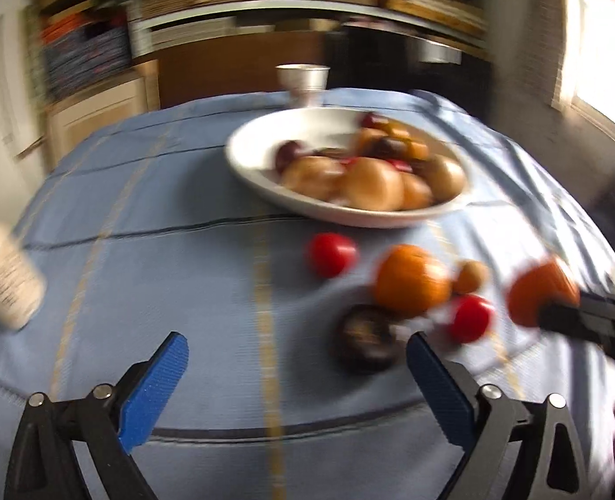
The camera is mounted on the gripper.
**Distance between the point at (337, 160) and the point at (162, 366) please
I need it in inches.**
It comes to 8.8 in.

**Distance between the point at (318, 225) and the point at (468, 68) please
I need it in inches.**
It comes to 61.6 in.

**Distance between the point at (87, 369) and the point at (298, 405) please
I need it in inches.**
It comes to 5.7 in.

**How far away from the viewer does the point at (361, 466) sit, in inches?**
About 4.1 in from the camera.

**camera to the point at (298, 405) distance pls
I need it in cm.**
Roughly 12.8 cm from the viewpoint.

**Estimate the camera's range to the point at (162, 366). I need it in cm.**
Approximately 8.4 cm.

